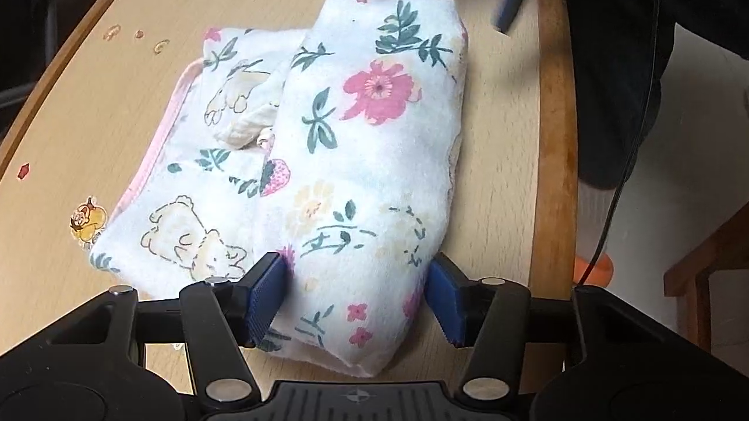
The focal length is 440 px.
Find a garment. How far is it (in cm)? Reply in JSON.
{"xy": [370, 109], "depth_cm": 16.5}
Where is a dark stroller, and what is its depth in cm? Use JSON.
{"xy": [14, 23], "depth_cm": 51.2}
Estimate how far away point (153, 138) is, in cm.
22.7
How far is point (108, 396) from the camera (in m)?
0.051
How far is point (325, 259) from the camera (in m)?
0.144
